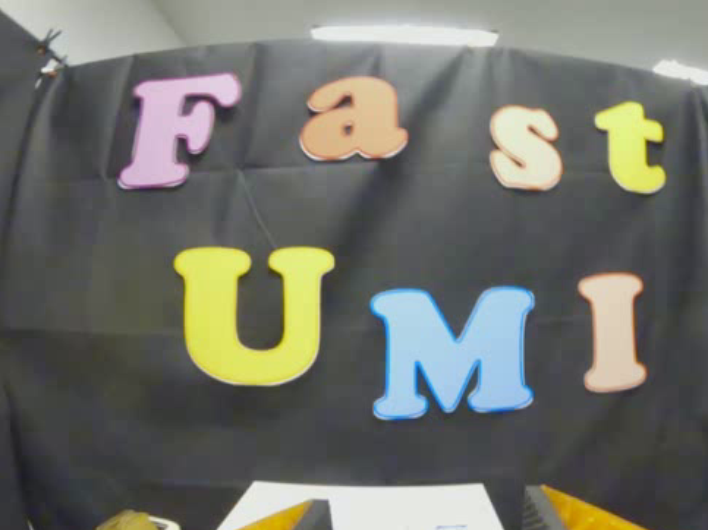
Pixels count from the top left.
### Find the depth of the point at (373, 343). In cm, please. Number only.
97.6

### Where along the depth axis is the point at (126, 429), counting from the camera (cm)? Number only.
90.5

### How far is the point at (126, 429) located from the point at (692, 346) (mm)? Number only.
1389

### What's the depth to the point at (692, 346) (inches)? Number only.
37.0

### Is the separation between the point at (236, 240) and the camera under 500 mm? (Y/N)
N

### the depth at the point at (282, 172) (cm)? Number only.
105.3

